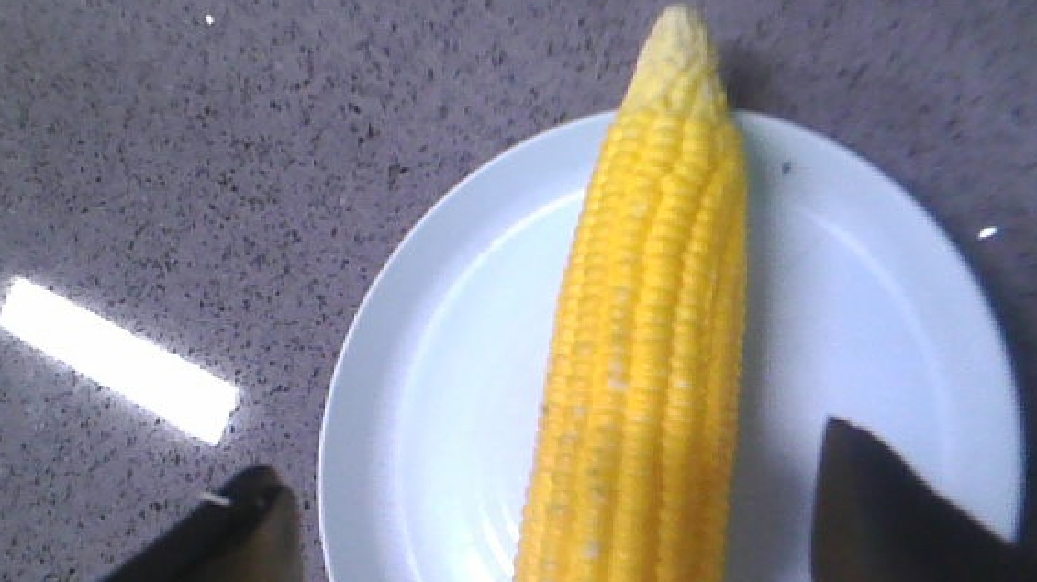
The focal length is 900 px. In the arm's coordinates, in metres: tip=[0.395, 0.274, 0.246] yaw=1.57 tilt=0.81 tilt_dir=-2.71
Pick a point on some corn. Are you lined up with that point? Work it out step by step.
Corn: pixel (619, 557)
Where the gripper would land, going straight down: (775, 569)
Error right in the picture: about -0.024 m
Error up in the picture: about 0.002 m
Picture right, in the arm's axes = (cos(yaw), sin(yaw)) = (cos(1.57), sin(1.57)) = (0.001, 1.000)
Picture up, in the arm's axes = (-sin(yaw), cos(yaw)) = (-1.000, 0.001)
Move = error right * picture right + error up * picture up = -0.024 * (0.001, 1.000) + 0.002 * (-1.000, 0.001) = (-0.002, -0.024) m
Target = tip + move = (0.395, 0.274) + (-0.002, -0.024) = (0.393, 0.250) m
Length of the move = sqrt((-0.002)^2 + (-0.024)^2) = 0.024 m
Lined up (within 0.02 m)? 0.024 >= 0.02, so no
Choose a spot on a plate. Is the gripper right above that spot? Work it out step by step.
Plate: pixel (872, 331)
Where the gripper would land, going straight down: (775, 569)
Error right in the picture: about 0.032 m
Error up in the picture: about 0.055 m
Picture right, in the arm's axes = (cos(yaw), sin(yaw)) = (cos(1.57), sin(1.57)) = (0.001, 1.000)
Picture up, in the arm's axes = (-sin(yaw), cos(yaw)) = (-1.000, 0.001)
Move = error right * picture right + error up * picture up = 0.032 * (0.001, 1.000) + 0.055 * (-1.000, 0.001) = (-0.055, 0.032) m
Target = tip + move = (0.395, 0.274) + (-0.055, 0.032) = (0.340, 0.306) m
Length of the move = sqrt((-0.055)^2 + 0.032^2) = 0.064 m
Lined up (within 0.02 m)? 0.064 >= 0.02, so no
